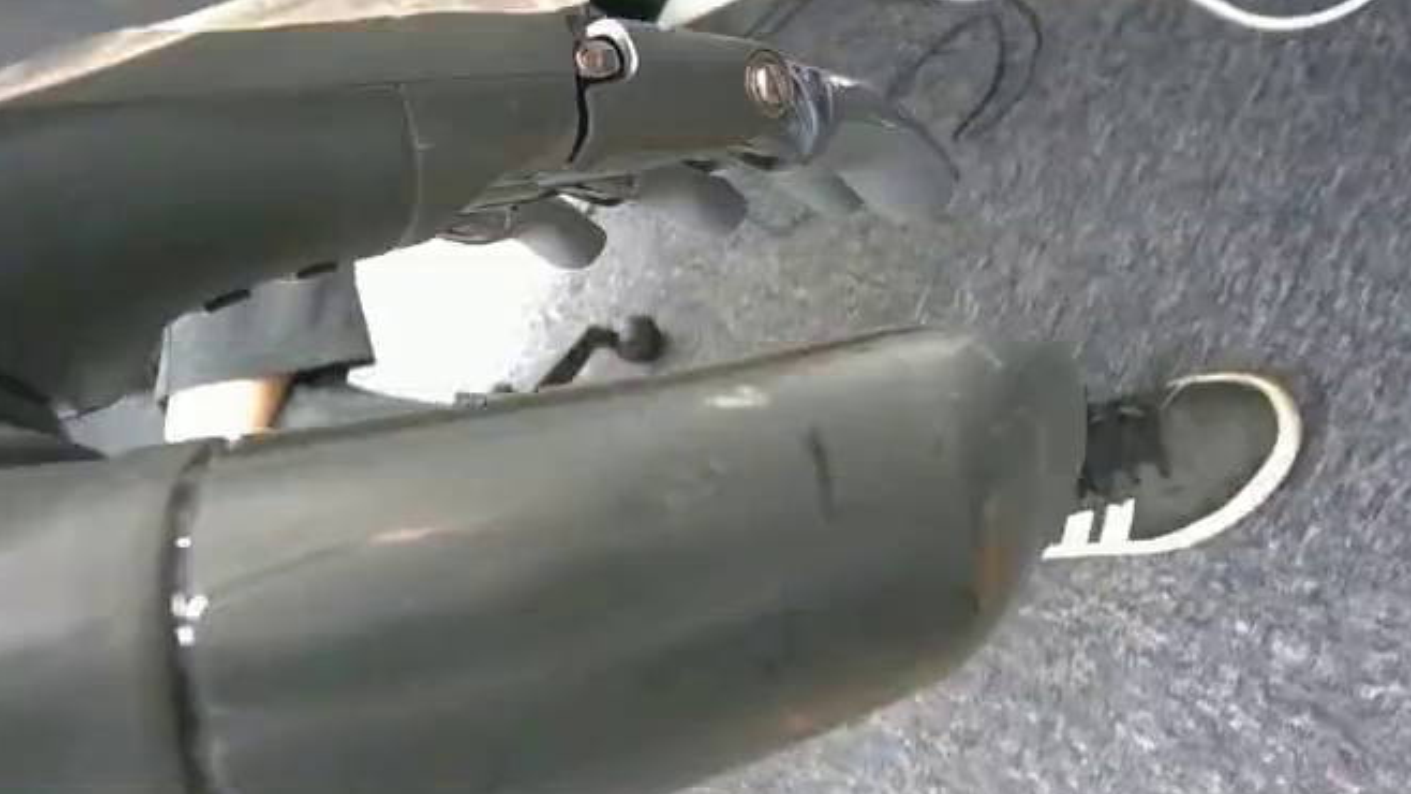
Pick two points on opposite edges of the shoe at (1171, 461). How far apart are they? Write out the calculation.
Physical size ≈ 9.6 cm
Edge pixels: (1168, 389), (1175, 549)
Apparent size = sqrt((1175 - 1168)^2 + (549 - 389)^2) = 160 px
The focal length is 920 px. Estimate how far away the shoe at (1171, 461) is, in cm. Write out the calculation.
Depth = focal length * physical size / apparent size = 920 * 9.6 / 160 = 55.2 cm
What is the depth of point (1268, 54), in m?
0.602
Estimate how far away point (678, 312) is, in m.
1.014
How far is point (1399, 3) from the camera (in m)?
0.550
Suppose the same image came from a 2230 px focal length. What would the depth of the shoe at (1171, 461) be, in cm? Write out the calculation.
Depth = focal length * physical size / apparent size = 2230 * 9.6 / 160 = 133.8 cm
